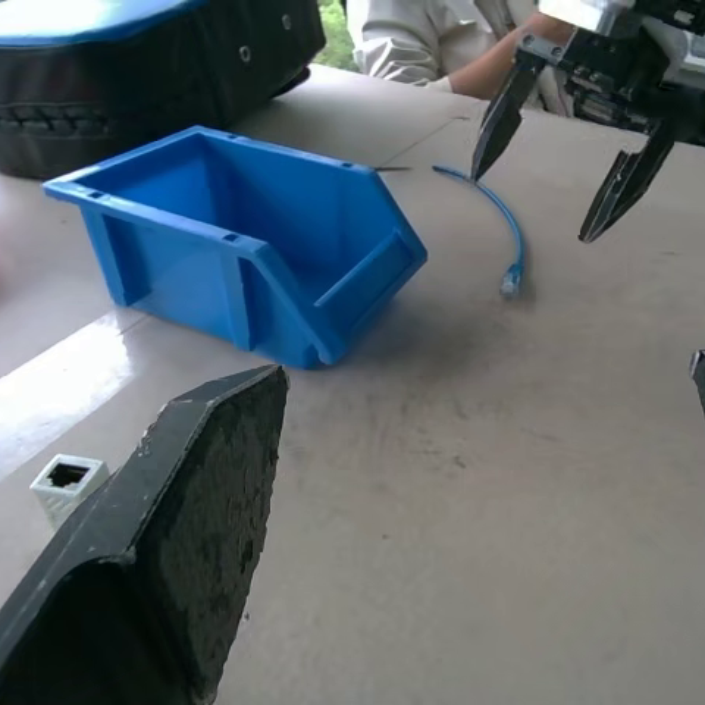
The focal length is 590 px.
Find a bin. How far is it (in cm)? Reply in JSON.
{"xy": [235, 250], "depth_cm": 26.3}
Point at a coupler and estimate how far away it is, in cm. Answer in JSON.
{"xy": [62, 476], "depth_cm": 21.1}
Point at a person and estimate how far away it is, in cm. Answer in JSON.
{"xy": [439, 35], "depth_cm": 103.1}
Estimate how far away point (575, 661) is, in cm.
21.5
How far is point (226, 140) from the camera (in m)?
0.365
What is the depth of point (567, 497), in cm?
27.6
